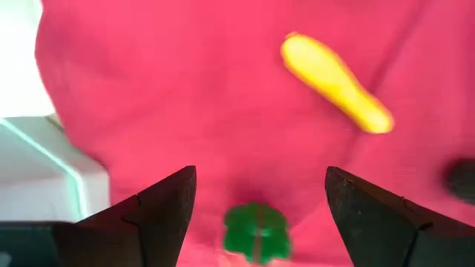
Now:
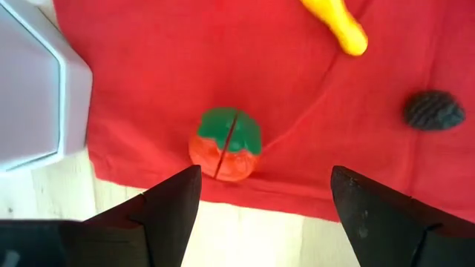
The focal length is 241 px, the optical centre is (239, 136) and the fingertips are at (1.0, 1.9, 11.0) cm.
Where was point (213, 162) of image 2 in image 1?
out of view
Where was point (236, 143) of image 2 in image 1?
[266, 256]
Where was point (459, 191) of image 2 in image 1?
out of view
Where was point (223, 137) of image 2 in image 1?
[251, 250]
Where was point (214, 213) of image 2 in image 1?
out of view
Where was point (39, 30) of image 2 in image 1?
[52, 149]
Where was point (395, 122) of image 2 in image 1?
[437, 195]
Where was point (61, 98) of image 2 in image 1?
[83, 209]
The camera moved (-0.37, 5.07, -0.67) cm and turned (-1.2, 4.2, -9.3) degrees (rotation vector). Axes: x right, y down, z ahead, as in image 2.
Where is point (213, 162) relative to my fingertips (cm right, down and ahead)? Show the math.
In image 1: out of view, so can't triangulate
Depth by eye ≈ 12.4 cm
Right of the camera = (x - centre x) × depth / focal length = (213 - 239) × 12.4 / 241 = -1.3 cm
Down from the camera = (y - centre y) × depth / focal length = (162 - 136) × 12.4 / 241 = 1.3 cm
Offset = (right, down, depth) - fingertips = (-1.3, 1.3, 12.4) - (1.0, 1.9, 11.0) = (-2.3, -0.6, 1.4) cm
Between the fingers? no
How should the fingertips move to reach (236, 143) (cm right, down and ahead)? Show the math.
In image 1: (266, 256)
Lens distortion: small
With the camera's turn undone = (266, 256) rotated by (1.2, -4.2, 9.3) degrees = (229, 251)
Parallax in y = 251 - 143 = 108 px
Pixels from centre = 251 - 136 = 115 px
Depth = (focal length × move down - pixels from centre × move ahead) / parallax = (241 × 5.07 - 115 × (-0.67)) / 108 = (1221.87 - (-77.05)) / 108 = 1298.92 / 108 = 12.0 cm
Right of the camera = (x - centre x) × depth / focal length = (236 - 239) × 12.0 / 241 = -0.1 cm
Down from the camera = (y - centre y) × depth / focal length = (143 - 136) × 12.0 / 241 = 0.3 cm
Offset = (right, down, depth) - fingertips = (-0.1, 0.3, 12.0) - (1.0, 1.9, 11.0) = (-1.1, -1.6, 1.0) cm
Between the fingers? no
